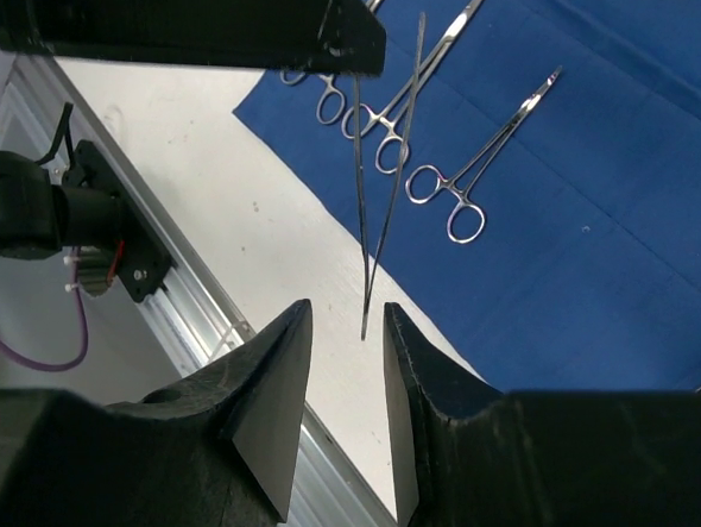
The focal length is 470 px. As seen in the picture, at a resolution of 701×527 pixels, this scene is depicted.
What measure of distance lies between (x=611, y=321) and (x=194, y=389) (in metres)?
0.27

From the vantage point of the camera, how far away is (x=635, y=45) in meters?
0.26

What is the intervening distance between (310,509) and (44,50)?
0.39 meters

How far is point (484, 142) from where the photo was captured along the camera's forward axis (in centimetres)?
30.8

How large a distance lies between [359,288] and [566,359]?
155 millimetres

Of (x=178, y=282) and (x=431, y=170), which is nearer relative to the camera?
(x=431, y=170)

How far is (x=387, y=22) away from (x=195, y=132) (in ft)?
0.71

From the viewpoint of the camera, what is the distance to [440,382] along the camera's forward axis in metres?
0.08

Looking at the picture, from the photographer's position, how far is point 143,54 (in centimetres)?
10.9

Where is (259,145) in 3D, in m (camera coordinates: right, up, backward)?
(-0.080, 0.104, -0.410)

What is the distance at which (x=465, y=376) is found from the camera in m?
0.09

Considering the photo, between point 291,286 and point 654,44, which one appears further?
point 291,286

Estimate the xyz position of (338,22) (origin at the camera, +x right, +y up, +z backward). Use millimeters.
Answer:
(-3, 60, -115)

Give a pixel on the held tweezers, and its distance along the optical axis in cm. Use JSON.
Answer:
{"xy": [361, 208], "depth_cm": 35.5}

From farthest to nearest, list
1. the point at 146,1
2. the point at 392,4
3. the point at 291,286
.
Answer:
1. the point at 291,286
2. the point at 392,4
3. the point at 146,1

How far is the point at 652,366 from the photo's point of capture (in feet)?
0.87

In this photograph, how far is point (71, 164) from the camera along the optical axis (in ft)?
1.76

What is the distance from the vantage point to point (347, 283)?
37.1 cm
